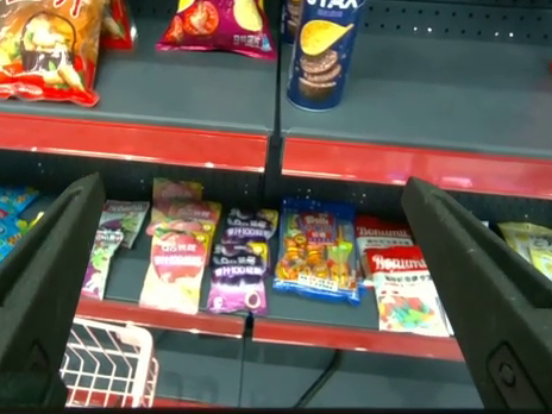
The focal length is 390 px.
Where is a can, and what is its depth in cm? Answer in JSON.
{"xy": [315, 73], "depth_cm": 42.4}
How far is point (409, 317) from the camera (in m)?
0.717
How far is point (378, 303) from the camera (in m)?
0.730
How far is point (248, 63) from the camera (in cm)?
53.4
